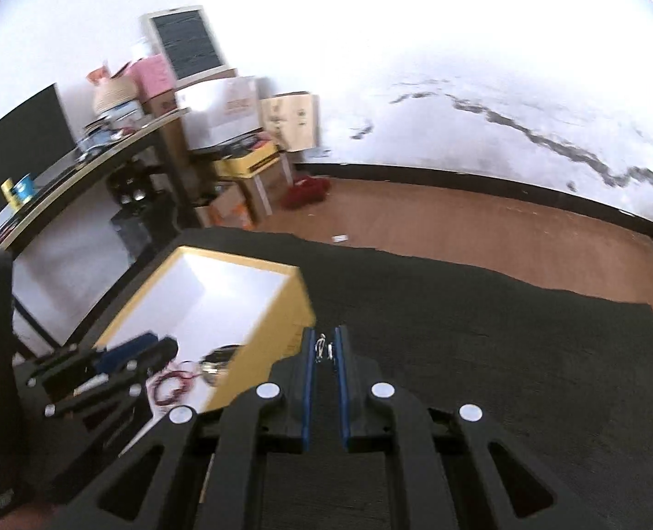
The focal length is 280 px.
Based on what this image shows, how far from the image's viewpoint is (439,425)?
0.221 ft

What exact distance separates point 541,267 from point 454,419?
4.040 feet

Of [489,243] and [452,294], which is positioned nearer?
[452,294]

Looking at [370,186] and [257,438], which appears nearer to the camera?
[257,438]

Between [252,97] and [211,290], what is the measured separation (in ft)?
4.28

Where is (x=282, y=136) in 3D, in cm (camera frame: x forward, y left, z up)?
(150.2, 25.3, 74.2)

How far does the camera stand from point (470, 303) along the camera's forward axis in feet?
1.24

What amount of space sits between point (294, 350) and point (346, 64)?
146.1 cm

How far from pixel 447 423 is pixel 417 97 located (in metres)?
1.50

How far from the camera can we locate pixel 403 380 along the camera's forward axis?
317 mm

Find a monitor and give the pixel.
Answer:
(16,159)

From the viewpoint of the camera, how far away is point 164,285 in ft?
1.38

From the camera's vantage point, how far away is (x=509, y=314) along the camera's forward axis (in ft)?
1.14

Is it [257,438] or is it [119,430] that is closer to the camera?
[257,438]

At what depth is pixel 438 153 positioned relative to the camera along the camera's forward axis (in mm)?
1354

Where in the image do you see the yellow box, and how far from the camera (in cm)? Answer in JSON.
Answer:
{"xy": [284, 315], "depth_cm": 33.9}

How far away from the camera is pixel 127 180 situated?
37.37 inches

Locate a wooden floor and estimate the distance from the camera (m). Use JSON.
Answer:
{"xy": [483, 223], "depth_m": 1.198}

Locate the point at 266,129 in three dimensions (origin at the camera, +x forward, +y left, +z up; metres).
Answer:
(1.567, 0.367, 0.837)

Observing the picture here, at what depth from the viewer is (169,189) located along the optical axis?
1106 mm
